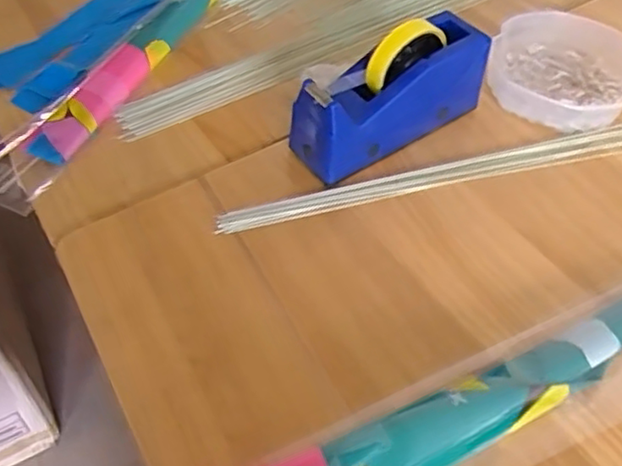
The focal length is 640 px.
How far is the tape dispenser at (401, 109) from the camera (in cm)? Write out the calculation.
Endpoints: (289, 148), (491, 39)
Physical span ≈ 22.6 cm
Span in pixels = √((491 − 289)² + (148 − 39)²) = 230 px
Depth = focal length × physical span / span in pixels = 640 × 22.6 / 230 = 62.9 cm
